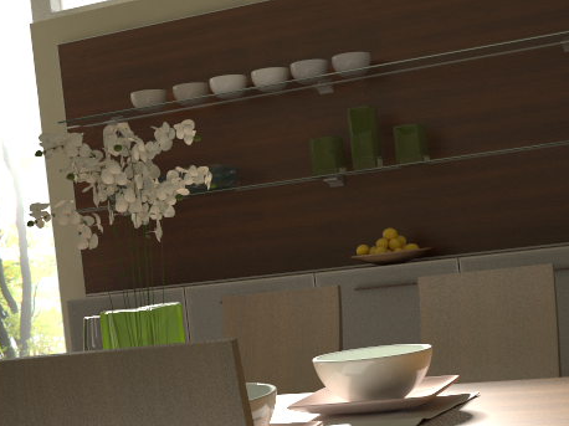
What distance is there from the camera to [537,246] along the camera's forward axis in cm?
441

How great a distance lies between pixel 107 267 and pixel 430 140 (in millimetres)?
1718

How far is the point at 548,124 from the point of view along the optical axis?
4.39m

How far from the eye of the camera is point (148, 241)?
5237 mm

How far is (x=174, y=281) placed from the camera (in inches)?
204

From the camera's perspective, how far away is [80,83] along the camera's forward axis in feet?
17.7

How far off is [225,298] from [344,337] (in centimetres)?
142

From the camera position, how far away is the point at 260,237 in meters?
4.97

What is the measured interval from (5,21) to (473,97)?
2571 millimetres

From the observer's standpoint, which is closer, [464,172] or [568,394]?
[568,394]

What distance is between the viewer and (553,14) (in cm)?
438

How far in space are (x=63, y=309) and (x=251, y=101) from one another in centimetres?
144

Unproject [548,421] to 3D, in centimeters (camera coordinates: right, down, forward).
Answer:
(43, 34, 174)

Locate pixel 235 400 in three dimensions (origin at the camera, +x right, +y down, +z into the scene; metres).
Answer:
(-0.05, 0.21, 1.23)

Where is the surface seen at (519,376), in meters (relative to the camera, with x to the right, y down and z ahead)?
(0.58, 0.40, 2.66)

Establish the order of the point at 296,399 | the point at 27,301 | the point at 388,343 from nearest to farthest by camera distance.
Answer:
the point at 296,399, the point at 388,343, the point at 27,301

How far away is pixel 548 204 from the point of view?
4395 millimetres

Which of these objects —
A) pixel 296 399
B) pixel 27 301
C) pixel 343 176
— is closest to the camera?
pixel 296 399

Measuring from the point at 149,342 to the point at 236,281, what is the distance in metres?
2.66

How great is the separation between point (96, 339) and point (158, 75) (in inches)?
119

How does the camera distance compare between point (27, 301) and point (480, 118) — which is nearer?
point (480, 118)

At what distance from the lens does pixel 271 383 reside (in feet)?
9.69
